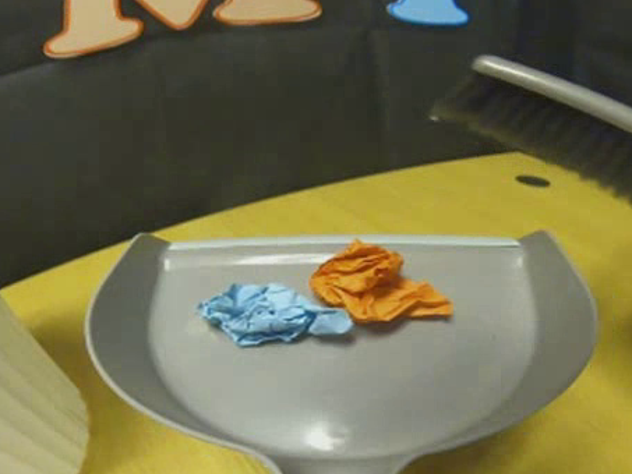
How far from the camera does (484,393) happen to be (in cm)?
14.3

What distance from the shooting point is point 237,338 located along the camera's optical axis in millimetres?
171

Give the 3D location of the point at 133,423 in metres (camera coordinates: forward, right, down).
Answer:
(0.229, -0.113, 0.120)

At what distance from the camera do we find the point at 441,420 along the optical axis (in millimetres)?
136

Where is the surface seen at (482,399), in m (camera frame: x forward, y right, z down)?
(0.141, 0.060, 0.064)

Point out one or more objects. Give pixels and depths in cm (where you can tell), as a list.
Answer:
- dustpan (345,372): 15.7 cm
- orange wad (374,285)
- broom (582,130)
- blue wad (267,312)

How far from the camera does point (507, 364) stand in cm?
15.2

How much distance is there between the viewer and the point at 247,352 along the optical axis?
0.17 meters

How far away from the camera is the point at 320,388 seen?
0.15 meters

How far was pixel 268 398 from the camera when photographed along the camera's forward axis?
0.15 m

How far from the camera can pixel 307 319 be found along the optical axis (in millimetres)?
174

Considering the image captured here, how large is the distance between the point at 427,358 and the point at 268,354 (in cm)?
6.2

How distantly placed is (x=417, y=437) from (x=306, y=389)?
4.5cm
